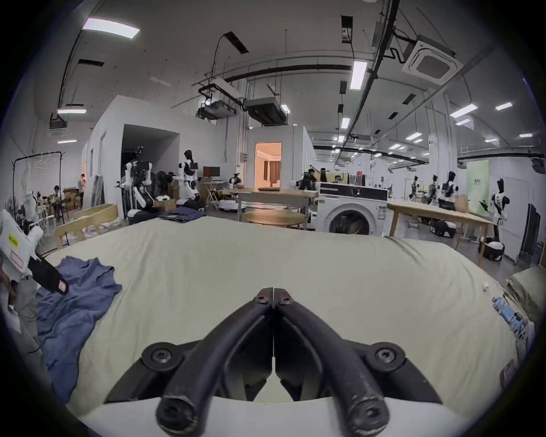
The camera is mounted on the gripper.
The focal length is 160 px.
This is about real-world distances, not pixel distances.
Tell me the distance between the spot at [361, 210] and the spot at [225, 264].
About 1126 millimetres.

Not the pixel distance, the real one: how far is the spot at [281, 199] from the spot at [187, 333]?
About 1364 millimetres.

What's the difference between how far the spot at [336, 282] is and how far the spot at [187, 333] is from the camera?
About 190 millimetres.

How far is the spot at [157, 158] located from the spot at [336, 282]?
About 6179 millimetres.

